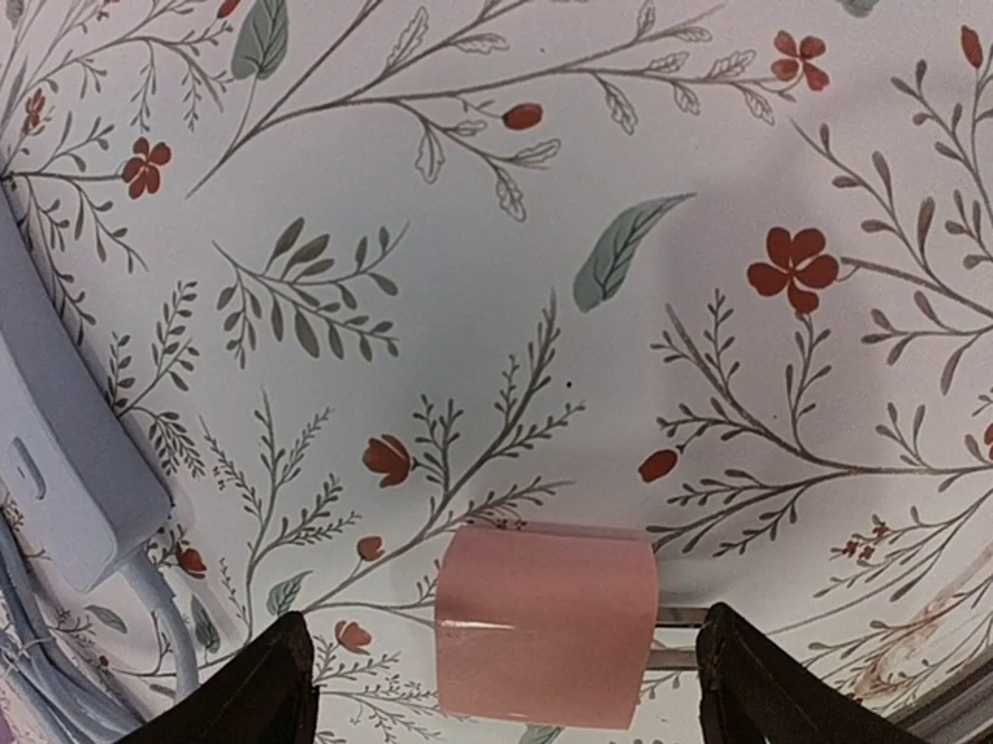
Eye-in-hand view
### If the gripper needs to reach the grey-blue power strip seen at (62, 450), does it go left or right from the camera's viewpoint?
left

### To set a block down between the pink plug seen at (542, 644) and the grey-blue power strip seen at (62, 450) in the image, which side of the pink plug seen at (542, 644) should it go on, right or left?
left

